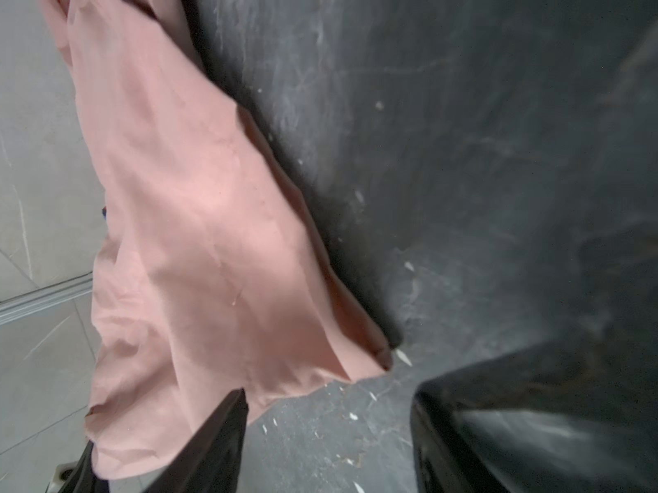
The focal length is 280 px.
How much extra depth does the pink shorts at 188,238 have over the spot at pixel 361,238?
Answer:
About 6.4 cm further away.
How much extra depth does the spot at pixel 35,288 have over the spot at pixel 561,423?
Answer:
About 62.3 cm further away.
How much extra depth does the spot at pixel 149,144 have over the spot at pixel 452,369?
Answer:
About 7.4 cm further away.
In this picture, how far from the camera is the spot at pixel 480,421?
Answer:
Somewhere near 7.8 cm.
